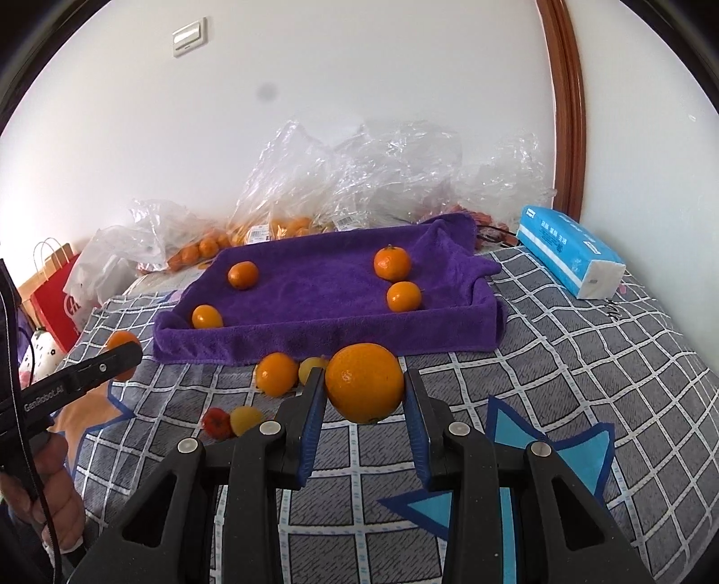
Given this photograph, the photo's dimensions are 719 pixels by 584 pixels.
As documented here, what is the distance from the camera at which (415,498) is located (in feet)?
0.420

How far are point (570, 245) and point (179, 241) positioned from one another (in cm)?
58.9

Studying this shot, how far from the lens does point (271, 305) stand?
1.008ft

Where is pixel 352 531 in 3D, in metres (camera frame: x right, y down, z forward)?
(-0.007, 0.121, 0.113)

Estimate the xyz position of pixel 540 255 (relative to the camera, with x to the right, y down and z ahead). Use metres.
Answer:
(0.239, -0.069, 0.319)

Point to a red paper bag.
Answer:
(54,301)

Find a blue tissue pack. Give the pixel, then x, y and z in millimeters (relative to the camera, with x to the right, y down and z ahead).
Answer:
(571, 249), at (242, -67, 255)

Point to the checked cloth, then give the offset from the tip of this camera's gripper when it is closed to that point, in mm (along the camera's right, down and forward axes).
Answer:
[584, 382], offset (180, 26, 40)

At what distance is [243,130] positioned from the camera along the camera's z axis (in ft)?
1.434

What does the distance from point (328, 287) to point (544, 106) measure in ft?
1.988

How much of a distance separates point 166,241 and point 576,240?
60.1cm

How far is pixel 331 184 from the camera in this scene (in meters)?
0.437

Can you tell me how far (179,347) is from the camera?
23.0cm

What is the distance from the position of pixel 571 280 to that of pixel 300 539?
1.165ft

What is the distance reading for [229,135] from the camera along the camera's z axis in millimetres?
439

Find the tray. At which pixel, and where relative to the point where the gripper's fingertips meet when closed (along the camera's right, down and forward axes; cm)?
(332, 338), offset (-2.7, -1.0, 9.5)

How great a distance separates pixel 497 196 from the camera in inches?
16.86

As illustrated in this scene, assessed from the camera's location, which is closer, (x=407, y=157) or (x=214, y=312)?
(x=214, y=312)

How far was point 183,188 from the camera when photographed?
49.0 centimetres

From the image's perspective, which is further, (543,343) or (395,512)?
(543,343)

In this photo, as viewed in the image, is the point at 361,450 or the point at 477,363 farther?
the point at 477,363
